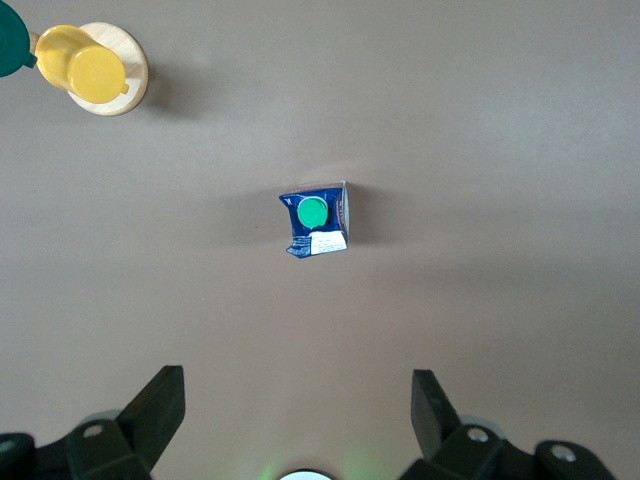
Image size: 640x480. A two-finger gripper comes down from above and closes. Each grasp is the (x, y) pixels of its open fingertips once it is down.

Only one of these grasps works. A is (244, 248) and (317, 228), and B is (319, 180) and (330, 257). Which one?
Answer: B

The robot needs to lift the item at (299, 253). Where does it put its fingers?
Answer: [[284, 225], [351, 216]]

